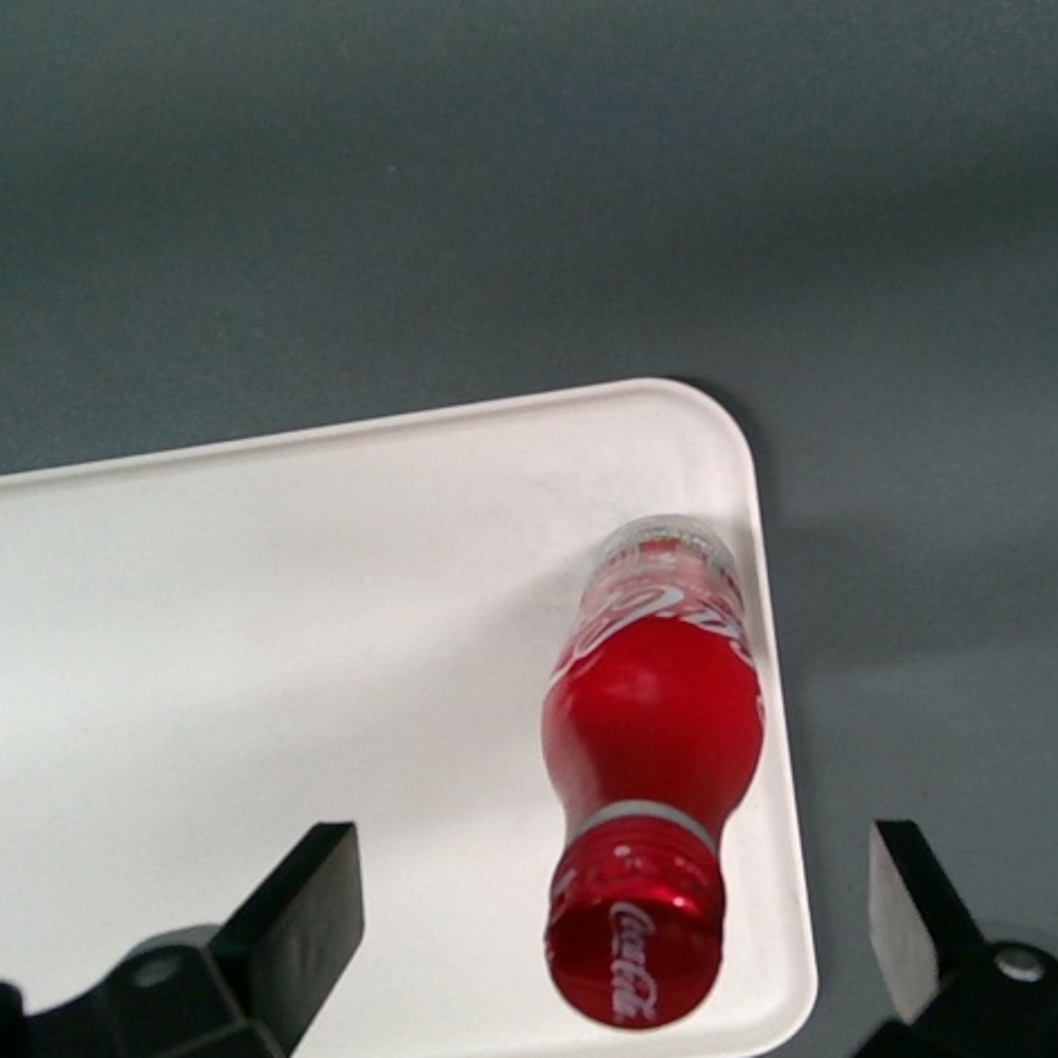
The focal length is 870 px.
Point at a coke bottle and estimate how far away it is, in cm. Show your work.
Pixel: (651, 721)
Endpoints: (550, 778), (752, 778)
Span in pixels = 752 - 550 = 202 px
Physical span ≈ 4.2 cm
Distance = focal length * physical span / span in pixels = 870 * 4.2 / 202 = 18.1 cm
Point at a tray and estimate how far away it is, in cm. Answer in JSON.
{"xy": [269, 633], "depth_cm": 30.4}
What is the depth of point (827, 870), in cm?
33.0
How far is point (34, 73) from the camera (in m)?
0.263
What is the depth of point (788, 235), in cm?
27.6
